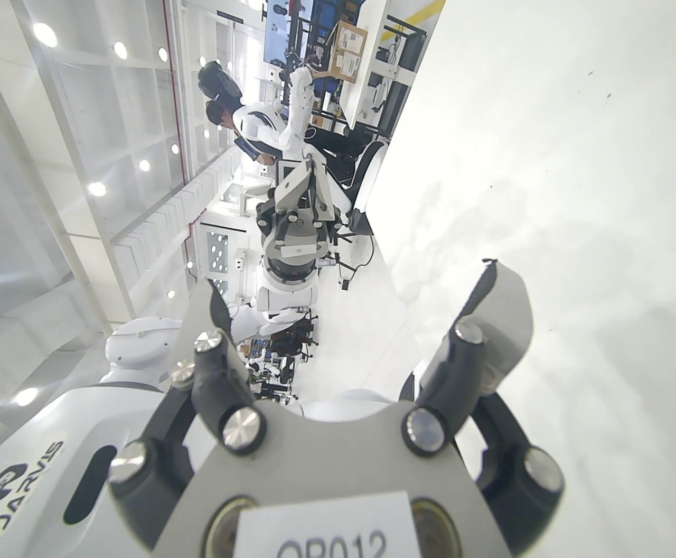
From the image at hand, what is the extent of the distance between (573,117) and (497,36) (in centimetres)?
15.6

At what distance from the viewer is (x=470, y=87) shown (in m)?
0.281

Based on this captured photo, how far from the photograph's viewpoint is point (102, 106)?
9.331 feet

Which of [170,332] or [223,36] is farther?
[223,36]

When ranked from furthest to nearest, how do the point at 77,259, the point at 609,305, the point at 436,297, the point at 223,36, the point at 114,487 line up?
the point at 223,36 > the point at 77,259 > the point at 436,297 > the point at 609,305 > the point at 114,487

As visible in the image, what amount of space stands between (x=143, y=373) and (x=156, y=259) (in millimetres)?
4446

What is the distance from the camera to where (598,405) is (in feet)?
0.442

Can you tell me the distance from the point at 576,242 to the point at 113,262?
14.162 feet

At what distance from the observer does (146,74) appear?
3303 mm

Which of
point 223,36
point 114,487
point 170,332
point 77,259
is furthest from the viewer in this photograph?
point 223,36

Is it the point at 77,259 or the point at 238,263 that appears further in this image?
the point at 238,263

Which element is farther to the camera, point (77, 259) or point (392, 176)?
point (77, 259)

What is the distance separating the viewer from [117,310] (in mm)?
3323

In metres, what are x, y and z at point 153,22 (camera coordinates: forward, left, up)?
(3.227, 2.772, 3.300)

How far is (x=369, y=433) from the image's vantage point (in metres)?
0.055

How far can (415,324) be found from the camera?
1.106 feet

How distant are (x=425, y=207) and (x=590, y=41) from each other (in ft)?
0.690

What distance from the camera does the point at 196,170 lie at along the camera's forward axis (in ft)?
14.859

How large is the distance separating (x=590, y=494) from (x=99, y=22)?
4.795 m

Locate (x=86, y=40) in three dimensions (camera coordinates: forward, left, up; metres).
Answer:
(2.515, 2.919, 2.409)

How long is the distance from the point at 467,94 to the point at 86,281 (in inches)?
177.63

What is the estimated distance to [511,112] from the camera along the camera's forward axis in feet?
0.723

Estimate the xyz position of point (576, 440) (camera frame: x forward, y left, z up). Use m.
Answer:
(0.141, -0.133, -0.108)
